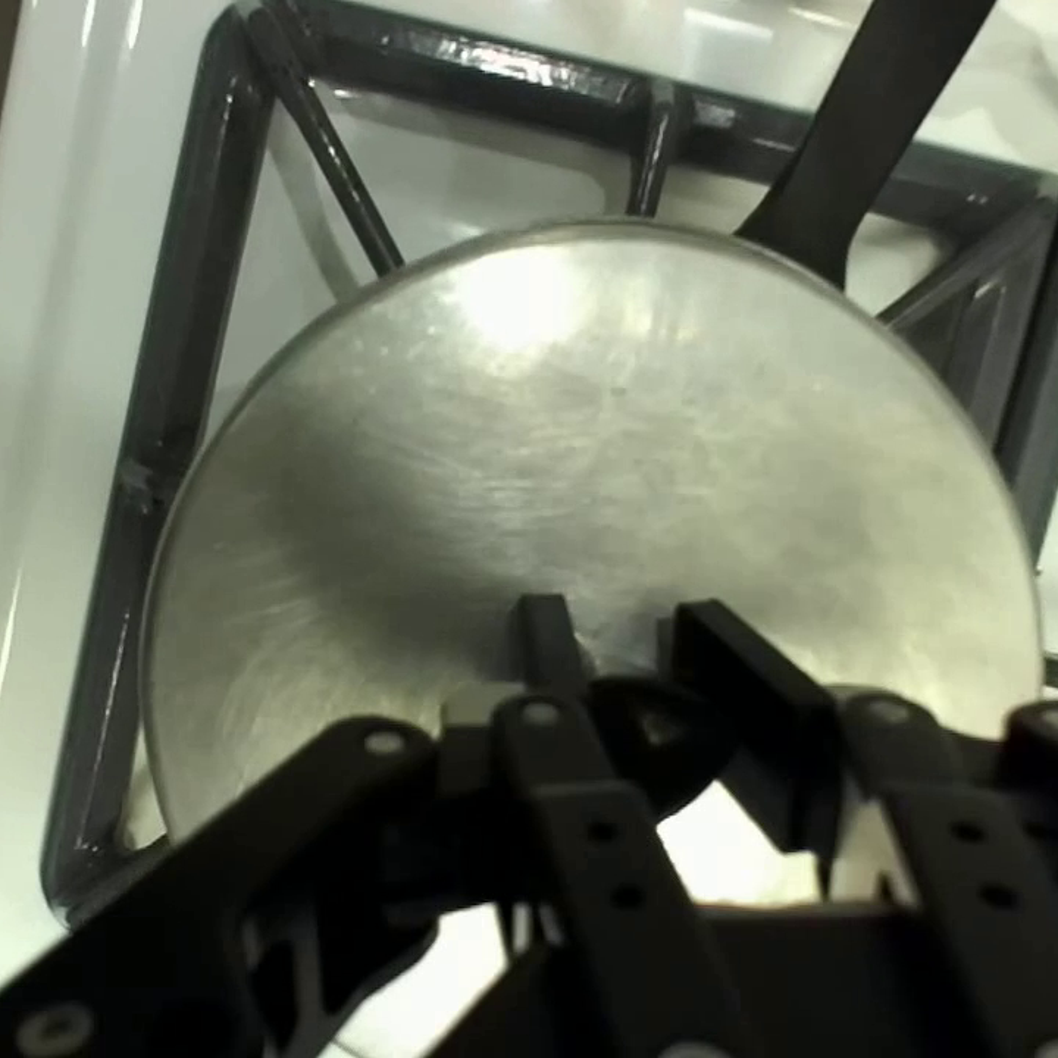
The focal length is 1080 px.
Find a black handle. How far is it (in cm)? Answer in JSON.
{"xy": [876, 93], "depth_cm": 21.5}
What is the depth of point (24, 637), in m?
0.292
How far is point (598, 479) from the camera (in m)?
0.169
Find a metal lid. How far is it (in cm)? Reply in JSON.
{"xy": [601, 416], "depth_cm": 16.8}
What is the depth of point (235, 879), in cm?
9.8
